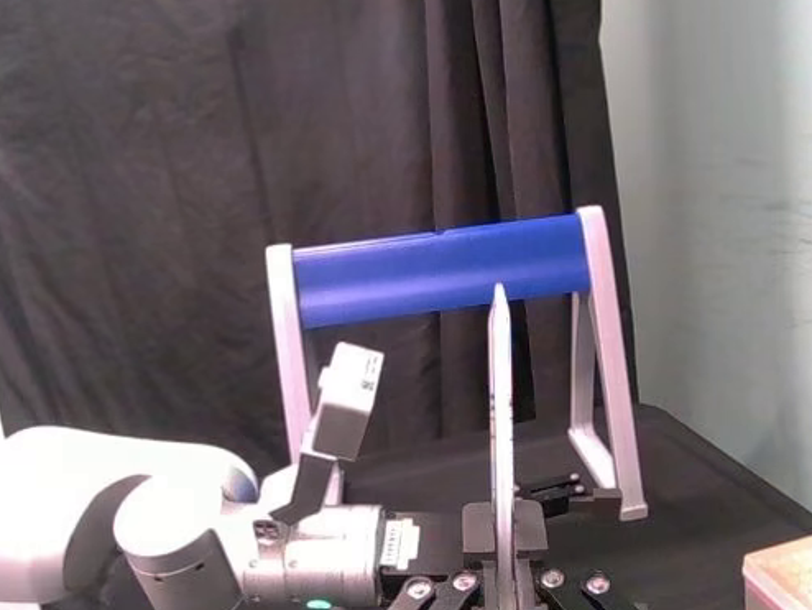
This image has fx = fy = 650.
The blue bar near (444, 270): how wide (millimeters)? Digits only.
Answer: 68
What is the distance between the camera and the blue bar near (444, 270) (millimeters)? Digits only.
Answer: 570
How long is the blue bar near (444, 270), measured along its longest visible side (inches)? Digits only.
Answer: 10
